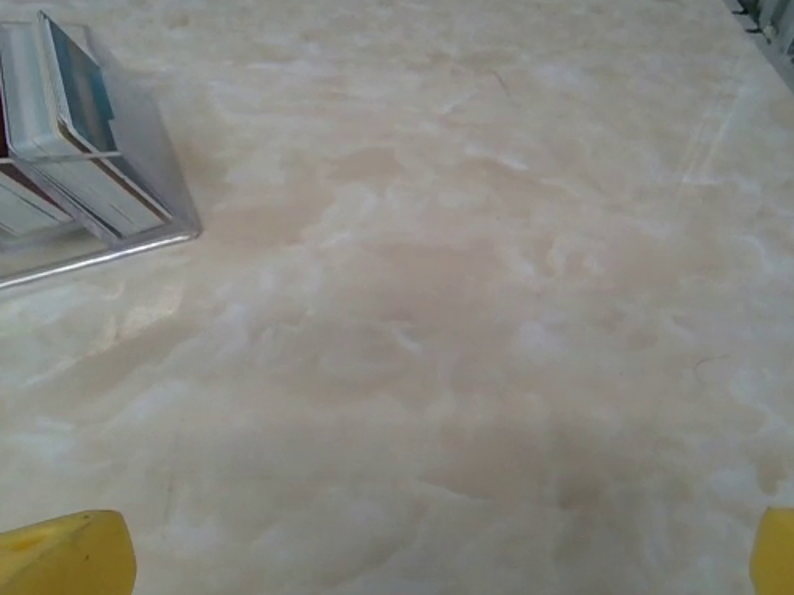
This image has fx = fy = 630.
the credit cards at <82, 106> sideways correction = left: 130 millimeters
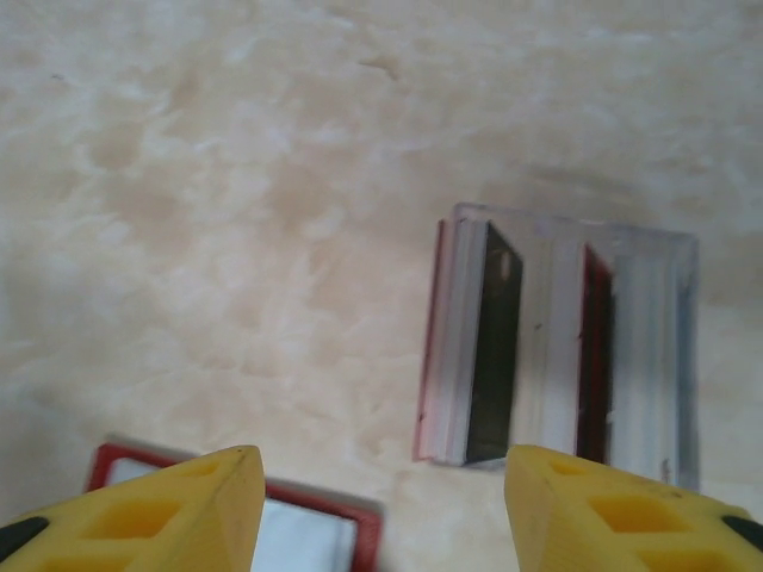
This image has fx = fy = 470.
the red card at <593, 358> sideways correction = right: 77 millimeters
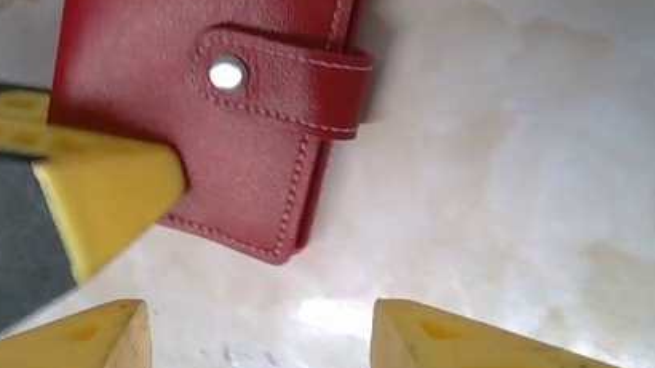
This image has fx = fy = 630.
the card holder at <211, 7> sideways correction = left: 12 millimeters
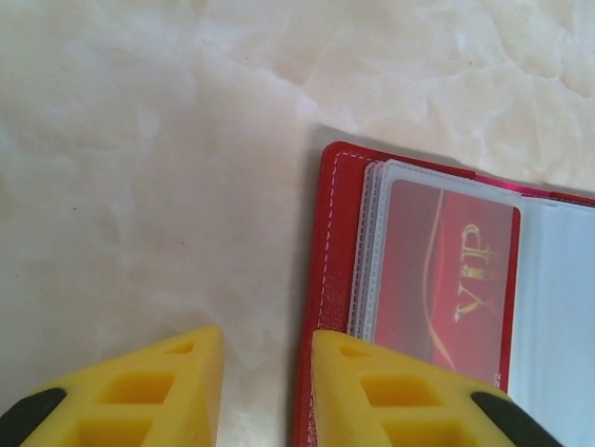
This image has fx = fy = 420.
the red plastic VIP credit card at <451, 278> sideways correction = right: 54 millimeters
